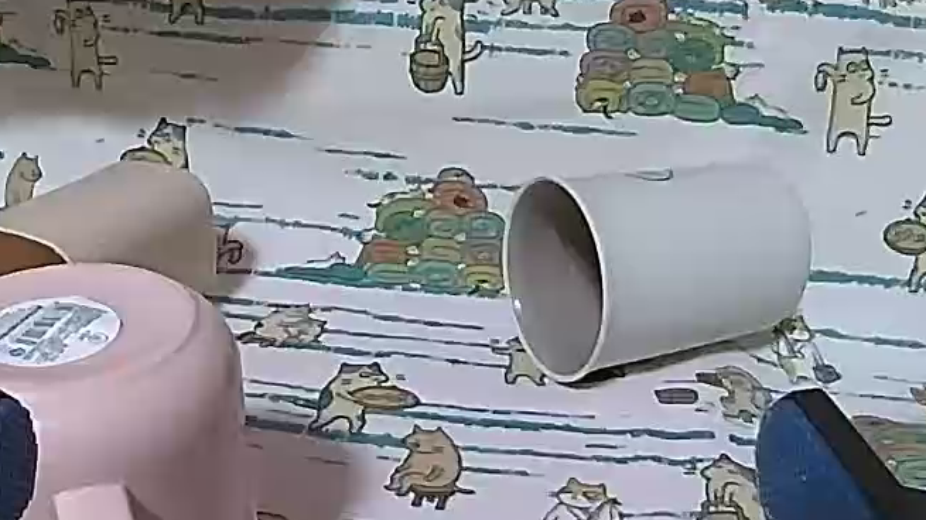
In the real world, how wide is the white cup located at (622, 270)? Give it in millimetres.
roughly 71mm

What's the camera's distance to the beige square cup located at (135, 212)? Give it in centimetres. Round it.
roughly 34cm

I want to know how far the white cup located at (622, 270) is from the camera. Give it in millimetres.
roughly 296mm

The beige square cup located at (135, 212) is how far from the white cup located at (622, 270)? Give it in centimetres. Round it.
roughly 19cm

